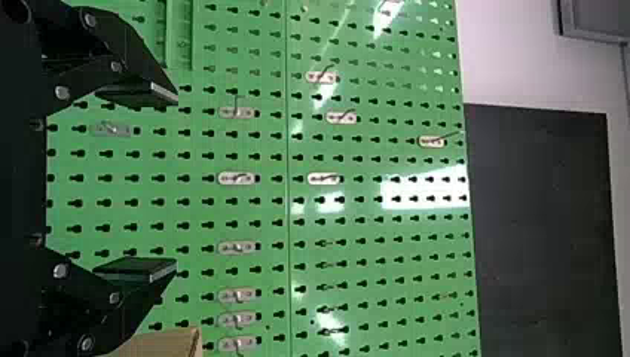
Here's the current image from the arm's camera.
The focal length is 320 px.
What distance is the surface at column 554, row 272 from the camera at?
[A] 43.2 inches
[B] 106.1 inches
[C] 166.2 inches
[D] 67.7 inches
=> A
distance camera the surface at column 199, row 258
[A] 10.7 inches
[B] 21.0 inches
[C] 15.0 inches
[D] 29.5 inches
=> D
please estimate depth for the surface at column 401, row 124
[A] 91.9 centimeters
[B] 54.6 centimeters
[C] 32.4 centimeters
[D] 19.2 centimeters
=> A
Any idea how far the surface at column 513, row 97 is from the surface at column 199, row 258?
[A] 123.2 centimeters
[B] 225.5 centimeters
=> A
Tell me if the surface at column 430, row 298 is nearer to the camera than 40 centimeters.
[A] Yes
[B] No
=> B
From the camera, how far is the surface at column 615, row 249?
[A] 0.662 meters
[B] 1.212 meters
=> B
